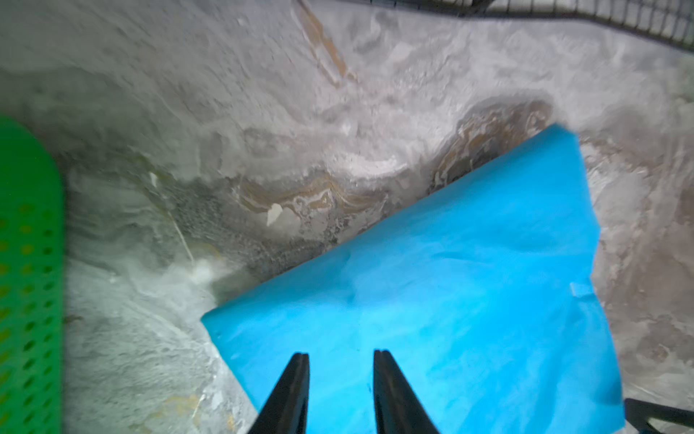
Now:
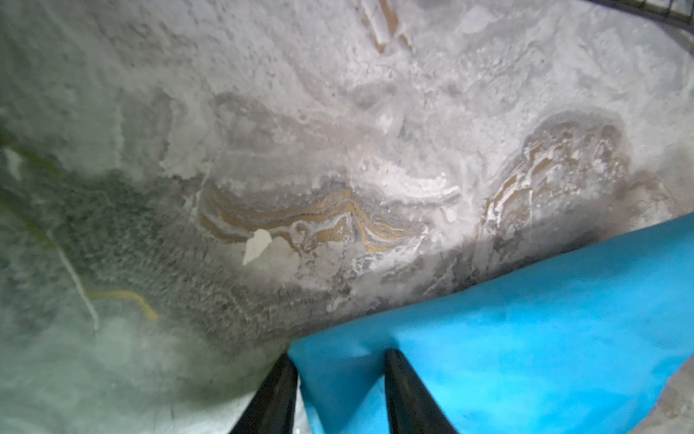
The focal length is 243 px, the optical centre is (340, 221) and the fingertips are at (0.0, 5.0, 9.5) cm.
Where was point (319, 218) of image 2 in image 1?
[310, 194]
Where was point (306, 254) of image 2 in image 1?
[304, 217]
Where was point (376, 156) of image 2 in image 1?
[343, 150]
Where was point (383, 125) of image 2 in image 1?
[344, 130]
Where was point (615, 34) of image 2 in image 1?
[525, 33]
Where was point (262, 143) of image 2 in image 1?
[271, 153]
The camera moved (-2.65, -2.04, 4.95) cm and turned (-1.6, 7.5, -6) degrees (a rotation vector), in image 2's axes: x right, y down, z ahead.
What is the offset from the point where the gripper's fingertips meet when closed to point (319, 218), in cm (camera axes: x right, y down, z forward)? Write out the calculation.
Match in image 1: (310, 194)
Lens distortion: small
With the camera's turn undone = (310, 194) rotated by (1.6, -7.5, 6) degrees = (280, 182)
Disparity in x = 280 - 319 = -39 px
Pixels from centre = 280 - 340 = -60 px
Depth = (focal length × move right - pixels from centre × move ahead) / disparity = (243 × (-2.65) - (-60) × 4.95) / (-39) = (-643.95 - (-297)) / (-39) = -346.95 / (-39) = 8.9 cm
Right of the camera = (x - centre x) × depth / focal length = (319 - 340) × 8.9 / 243 = -0.8 cm
Down from the camera = (y - centre y) × depth / focal length = (218 - 221) × 8.9 / 243 = -0.1 cm
Offset = (right, down, depth) - fingertips = (-0.8, -0.1, 8.9) - (0.0, 5.0, 9.5) = (-0.8, -5.1, -0.6) cm
Between the fingers? no
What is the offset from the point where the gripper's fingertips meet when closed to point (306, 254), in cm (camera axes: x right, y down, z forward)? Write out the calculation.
Match in image 1: (304, 217)
Lens distortion: small
With the camera's turn undone = (304, 217) rotated by (1.6, -7.5, 6) degrees = (272, 204)
Disparity in y = 204 - 254 = -50 px
Pixels from centre = 204 - 221 = -17 px
Depth = (focal length × move down - pixels from centre × move ahead) / disparity = (243 × (-2.04) - (-17) × 4.95) / (-50) = (-495.72 - (-84.15)) / (-50) = -411.57 / (-50) = 8.2 cm
Right of the camera = (x - centre x) × depth / focal length = (306 - 340) × 8.2 / 243 = -1.1 cm
Down from the camera = (y - centre y) × depth / focal length = (254 - 221) × 8.2 / 243 = 1.1 cm
Offset = (right, down, depth) - fingertips = (-1.1, 1.1, 8.2) - (0.0, 5.0, 9.5) = (-1.1, -3.9, -1.3) cm
Between the fingers? no
